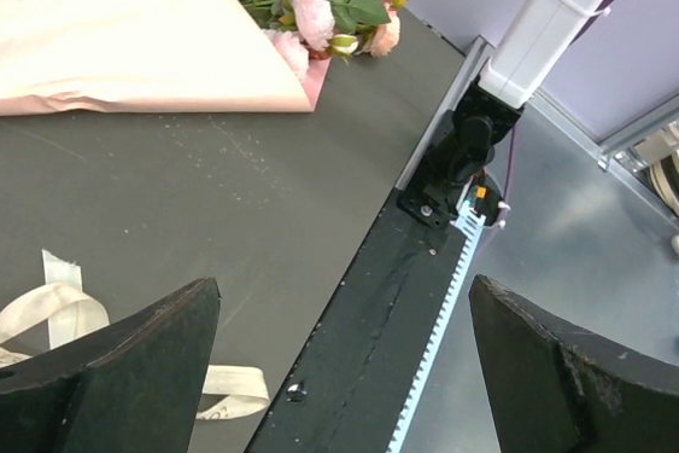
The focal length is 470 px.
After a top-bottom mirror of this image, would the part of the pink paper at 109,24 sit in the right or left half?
Left.
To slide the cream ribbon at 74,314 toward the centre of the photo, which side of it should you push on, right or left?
Left.
